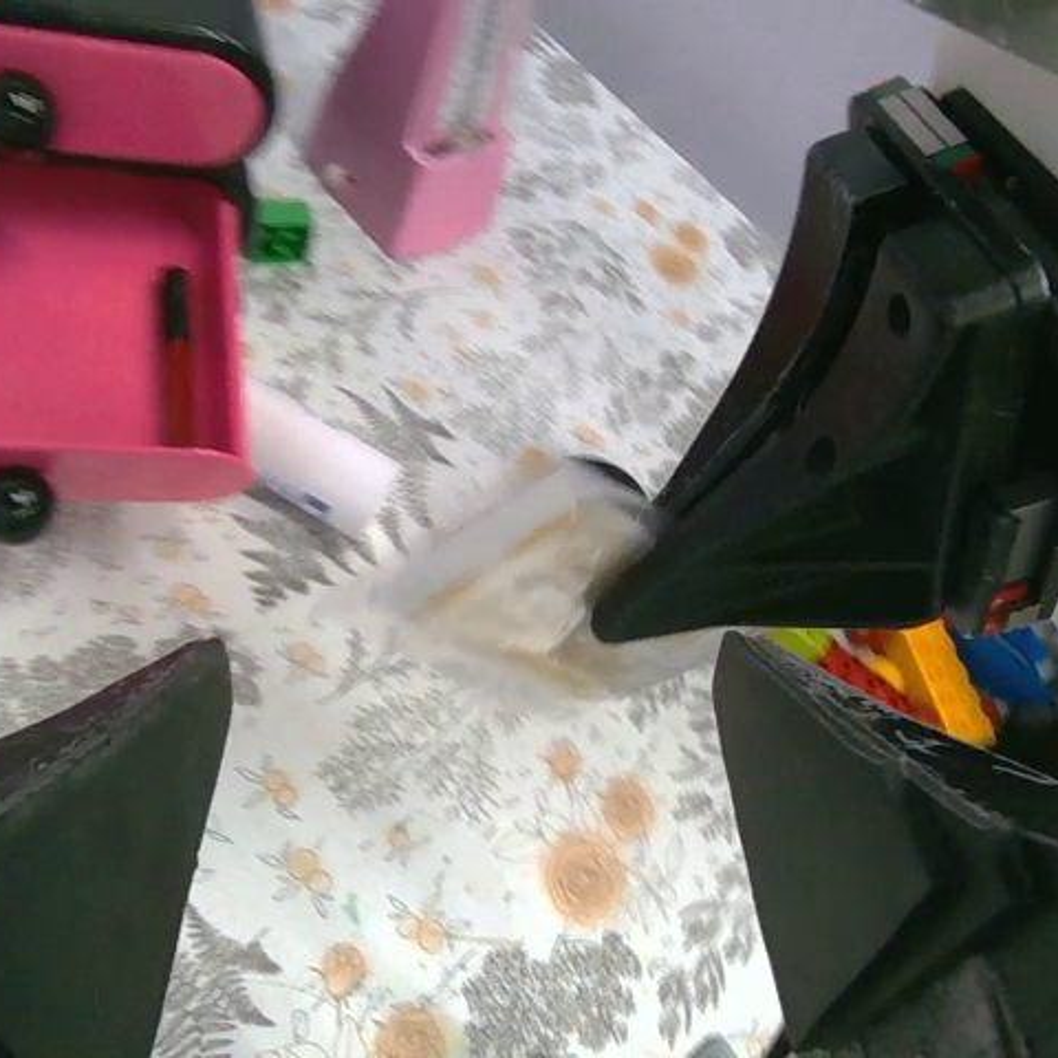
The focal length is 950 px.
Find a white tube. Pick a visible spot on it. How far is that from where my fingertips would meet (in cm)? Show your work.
Where the fingertips would meet: pixel (471, 659), depth ≈ 14.9 cm
White tube: pixel (320, 468), depth ≈ 45.0 cm
Ahead = object depth − fingertip depth = 45.0 − 14.9 = 30.1 cm
Right of the fingertips ≈ -7.6 cm
Down from the fingertips ≈ -5.2 cm
Straight-line distance = √(ahead² + right² + down²) = √(30.1² + (-7.6)² + (-5.2)²) = 31.5 cm
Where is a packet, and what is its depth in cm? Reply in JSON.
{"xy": [490, 594], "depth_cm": 21.7}
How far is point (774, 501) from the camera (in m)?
0.190
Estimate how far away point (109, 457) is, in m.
0.353
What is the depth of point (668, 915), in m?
0.435
